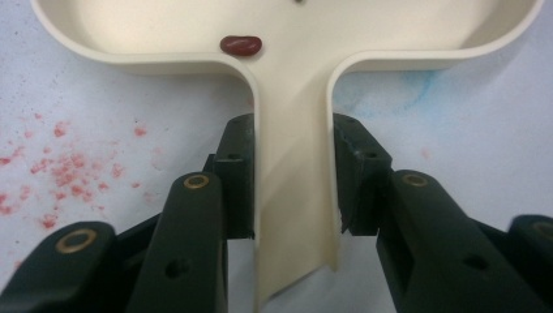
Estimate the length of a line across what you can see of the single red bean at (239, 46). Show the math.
Physical size ≈ 1.5 cm
Opposite edges: (221, 46), (261, 46)
Size in the image = 261 − 221 = 40 px
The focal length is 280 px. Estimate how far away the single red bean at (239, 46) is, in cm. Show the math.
Depth = focal length × physical size ÷ size in the image = 280 × 1.5 ÷ 40 = 10.5 cm
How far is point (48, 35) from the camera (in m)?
0.115
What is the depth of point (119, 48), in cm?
10.6
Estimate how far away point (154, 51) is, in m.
0.107
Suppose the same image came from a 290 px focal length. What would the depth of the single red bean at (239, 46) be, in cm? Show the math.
Depth = focal length × physical size ÷ size in the image = 290 × 1.5 ÷ 40 = 10.9 cm
